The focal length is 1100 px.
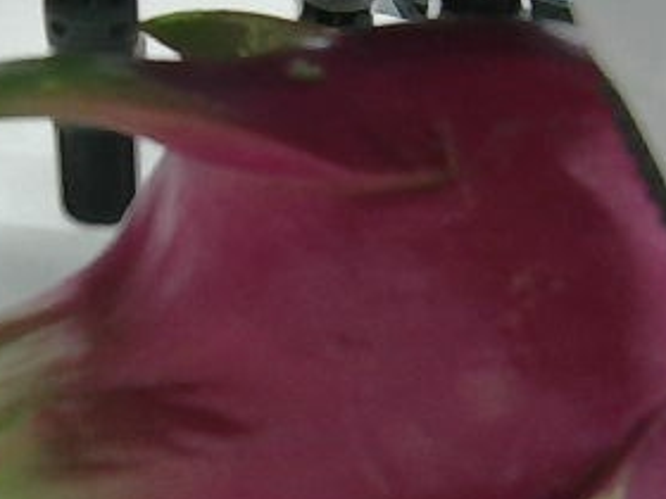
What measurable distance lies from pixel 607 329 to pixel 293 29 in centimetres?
8.9

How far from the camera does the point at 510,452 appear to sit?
0.396ft

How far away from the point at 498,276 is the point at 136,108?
4.3cm

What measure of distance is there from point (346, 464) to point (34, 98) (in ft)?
0.174

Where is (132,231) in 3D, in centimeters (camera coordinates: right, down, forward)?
(-2.6, -0.2, 14.1)

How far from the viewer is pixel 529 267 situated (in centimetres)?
12.1

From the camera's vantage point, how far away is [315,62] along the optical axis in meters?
0.131

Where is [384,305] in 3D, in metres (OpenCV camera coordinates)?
(0.006, 0.006, 0.123)

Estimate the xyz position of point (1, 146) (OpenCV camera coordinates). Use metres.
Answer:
(-0.087, -0.027, 0.281)

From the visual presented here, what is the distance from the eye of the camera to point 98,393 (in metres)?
0.128

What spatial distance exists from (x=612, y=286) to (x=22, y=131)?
0.207 metres

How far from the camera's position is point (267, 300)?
0.126 metres

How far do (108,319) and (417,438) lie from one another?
0.133 ft

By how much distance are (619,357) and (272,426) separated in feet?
0.126

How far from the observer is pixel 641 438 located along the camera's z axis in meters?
0.120

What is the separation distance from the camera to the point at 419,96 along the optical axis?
4.97 inches

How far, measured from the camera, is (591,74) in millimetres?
129

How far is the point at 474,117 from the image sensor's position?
0.410 feet
